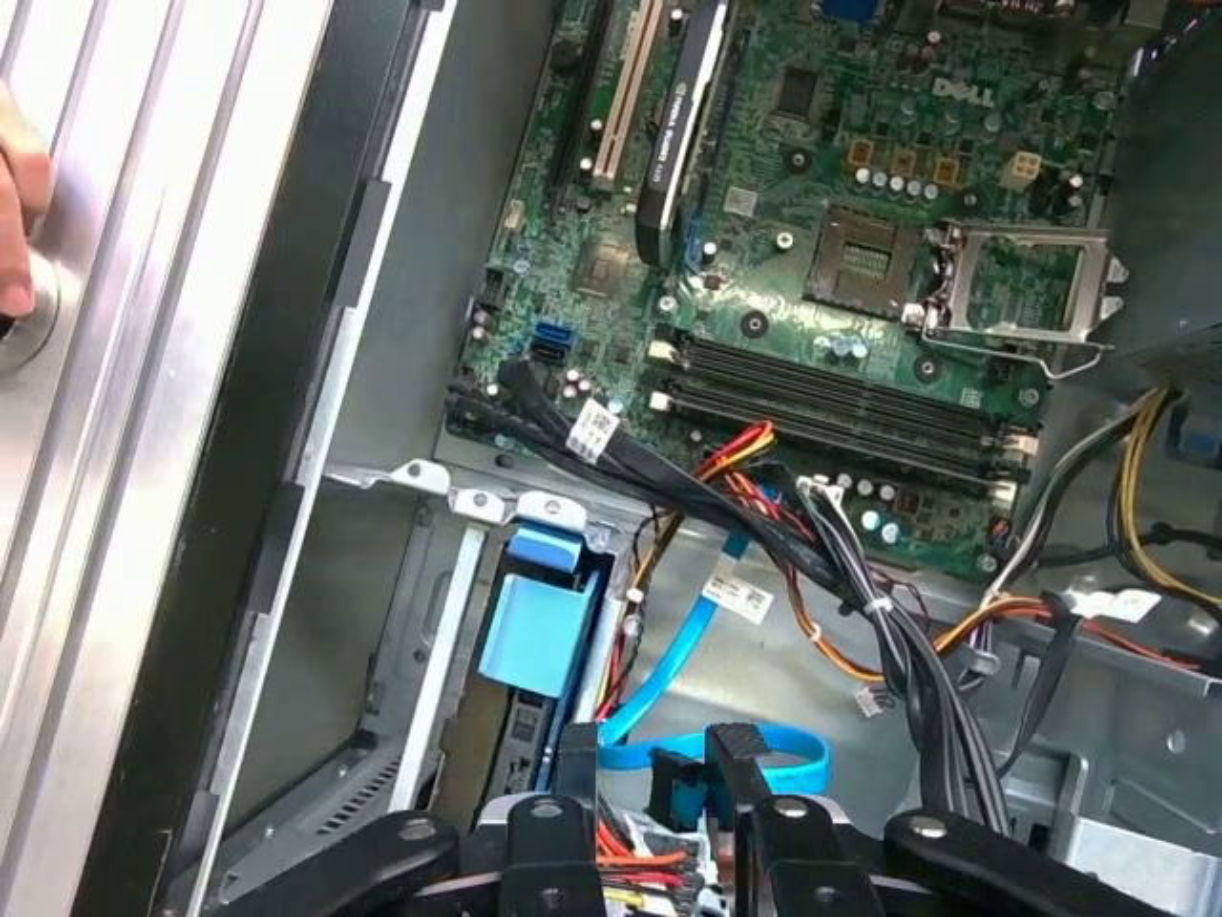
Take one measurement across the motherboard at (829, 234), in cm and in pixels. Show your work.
Actual span ≈ 25.0 cm
Endpoints: (523, 144), (1105, 316)
Span in the image = sqrt((1105 - 523)^2 + (316 - 144)^2) = 607 px
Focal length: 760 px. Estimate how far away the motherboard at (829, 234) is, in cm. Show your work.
Distance from the camera = focal length * actual span / span in the image = 760 * 25.0 / 607 = 31.3 cm
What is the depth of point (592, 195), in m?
0.333
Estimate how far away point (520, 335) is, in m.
0.332
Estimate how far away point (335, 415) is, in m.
0.181
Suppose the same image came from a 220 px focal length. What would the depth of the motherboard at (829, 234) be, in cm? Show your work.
Distance from the camera = focal length * actual span / span in the image = 220 * 25.0 / 607 = 9.1 cm
